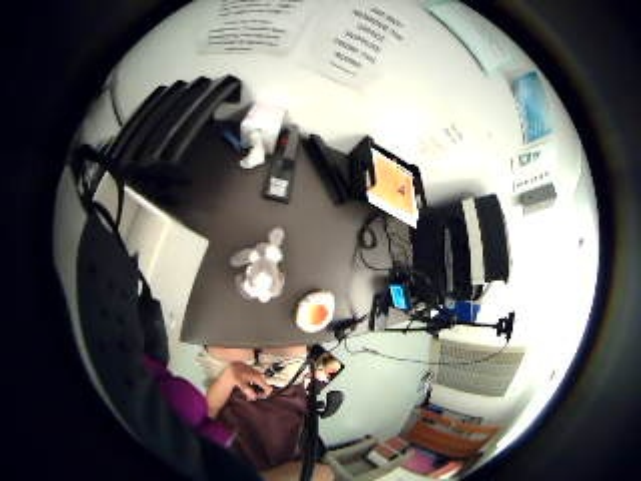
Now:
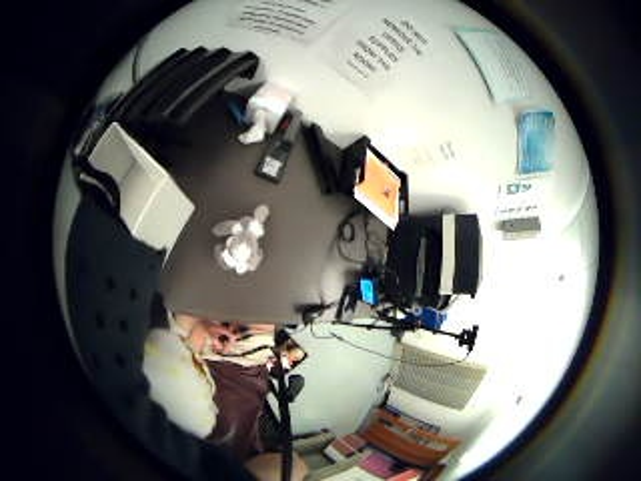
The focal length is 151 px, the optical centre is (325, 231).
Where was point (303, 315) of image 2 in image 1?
[336, 332]
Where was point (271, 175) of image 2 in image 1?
[279, 195]
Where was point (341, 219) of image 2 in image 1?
[359, 227]
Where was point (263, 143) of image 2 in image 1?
[265, 164]
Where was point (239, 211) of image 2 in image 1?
[253, 238]
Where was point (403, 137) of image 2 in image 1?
[406, 129]
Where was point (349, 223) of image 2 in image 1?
[368, 229]
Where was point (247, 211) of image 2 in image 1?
[261, 237]
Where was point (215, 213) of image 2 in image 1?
[229, 244]
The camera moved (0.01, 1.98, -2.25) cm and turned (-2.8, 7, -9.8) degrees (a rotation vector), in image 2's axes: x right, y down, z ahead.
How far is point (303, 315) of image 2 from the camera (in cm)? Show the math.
Same point in image 1: (336, 332)
Lens distortion: too large to triangulate
Depth: about 46.6 cm
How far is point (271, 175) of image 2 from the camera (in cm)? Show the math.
Same point in image 1: (279, 195)
Lens distortion: small
Without the rotation = (279, 195) rotated by (2.8, -7, 9.8) degrees = (265, 176)
Shift in x = 265 - 271 = -6 px, too small to triangulate
Depth: about 42.6 cm
